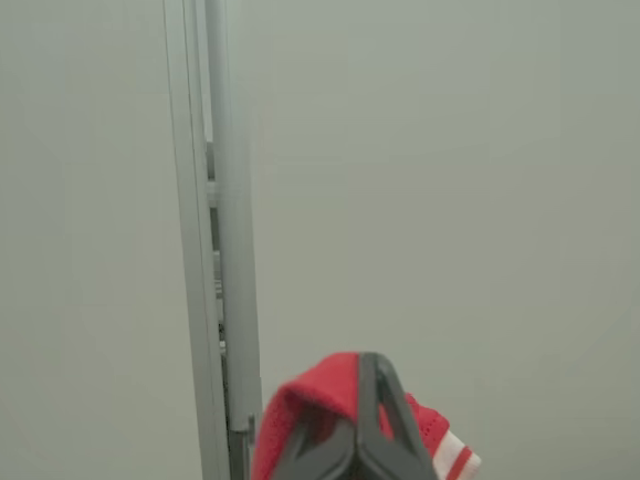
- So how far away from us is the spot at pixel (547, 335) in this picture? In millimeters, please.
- Roughly 770 mm from the viewpoint.
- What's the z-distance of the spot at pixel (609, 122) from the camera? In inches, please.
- About 30.1 in.
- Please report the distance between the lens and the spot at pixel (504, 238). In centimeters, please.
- The camera is 71.9 cm from the spot at pixel (504, 238).
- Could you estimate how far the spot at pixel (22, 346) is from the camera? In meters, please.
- Somewhere near 0.503 m.
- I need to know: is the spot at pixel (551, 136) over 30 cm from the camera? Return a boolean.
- True
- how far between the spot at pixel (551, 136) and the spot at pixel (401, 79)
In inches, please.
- My estimate is 9.4 in.
